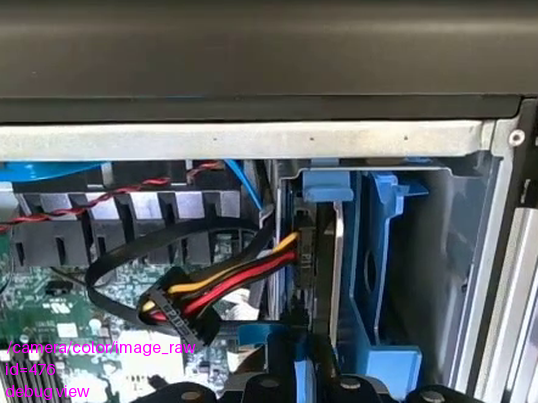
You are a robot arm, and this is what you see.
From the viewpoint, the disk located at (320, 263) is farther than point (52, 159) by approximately 0.04 metres.
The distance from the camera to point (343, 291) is 0.23 metres.
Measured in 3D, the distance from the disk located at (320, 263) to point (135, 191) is 0.09 metres.
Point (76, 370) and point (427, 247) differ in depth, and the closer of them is point (427, 247).
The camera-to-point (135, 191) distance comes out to 0.21 metres.
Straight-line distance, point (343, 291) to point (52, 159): 0.14 metres.
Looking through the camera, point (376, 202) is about 0.20 metres away.
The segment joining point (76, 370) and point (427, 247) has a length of 0.28 metres.
